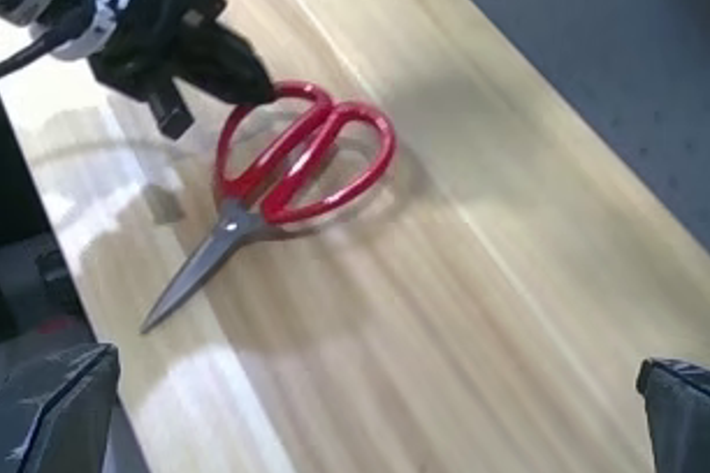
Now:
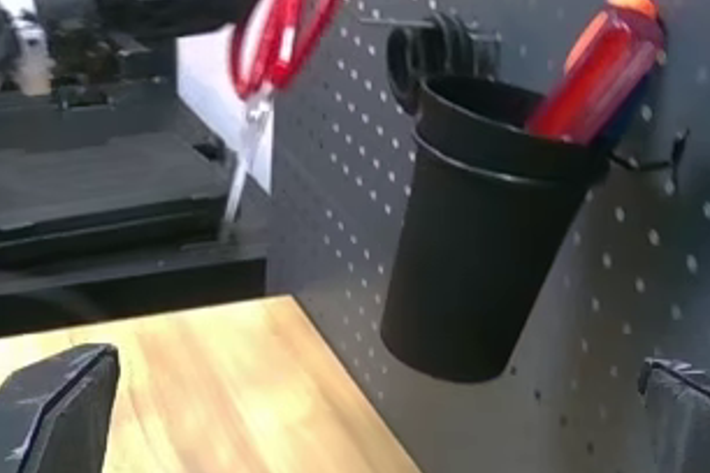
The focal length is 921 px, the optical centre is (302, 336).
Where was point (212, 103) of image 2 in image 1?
out of view
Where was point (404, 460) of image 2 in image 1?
[470, 9]
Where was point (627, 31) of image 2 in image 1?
out of view
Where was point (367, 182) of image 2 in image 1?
out of view
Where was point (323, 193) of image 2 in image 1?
out of view
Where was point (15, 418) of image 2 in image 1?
on the gripper
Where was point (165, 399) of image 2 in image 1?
out of view
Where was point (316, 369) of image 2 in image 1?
out of view
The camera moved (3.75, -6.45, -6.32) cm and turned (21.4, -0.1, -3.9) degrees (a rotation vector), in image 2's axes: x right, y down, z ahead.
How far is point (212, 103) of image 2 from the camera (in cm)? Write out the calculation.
Same point in image 1: out of view, so can't triangulate
Depth by eye ≈ 137.4 cm
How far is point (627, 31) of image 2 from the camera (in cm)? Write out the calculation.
Same point in image 1: out of view, so can't triangulate
Depth by eye ≈ 30.5 cm
